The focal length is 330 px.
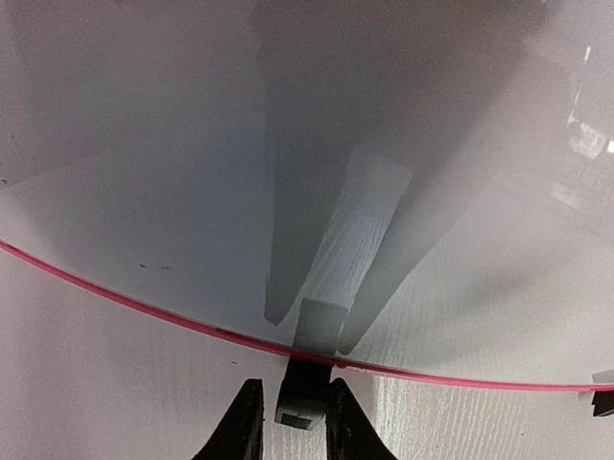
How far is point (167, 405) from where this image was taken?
111 mm

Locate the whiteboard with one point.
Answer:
(173,144)

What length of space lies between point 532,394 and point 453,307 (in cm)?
6.8

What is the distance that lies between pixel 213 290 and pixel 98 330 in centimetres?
5.7

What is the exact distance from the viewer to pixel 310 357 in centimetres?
11.1

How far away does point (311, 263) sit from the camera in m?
0.11

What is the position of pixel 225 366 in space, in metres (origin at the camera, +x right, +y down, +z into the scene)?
(-0.027, 0.053, 0.113)

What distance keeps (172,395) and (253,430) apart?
0.193ft

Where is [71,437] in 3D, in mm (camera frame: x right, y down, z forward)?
(-109, 103, 107)

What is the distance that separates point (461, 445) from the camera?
108mm

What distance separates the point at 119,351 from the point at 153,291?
0.03 meters

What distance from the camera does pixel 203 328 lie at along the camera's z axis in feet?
0.38

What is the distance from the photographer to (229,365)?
0.370 ft

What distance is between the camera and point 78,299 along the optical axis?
11.5cm

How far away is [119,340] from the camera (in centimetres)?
11.3
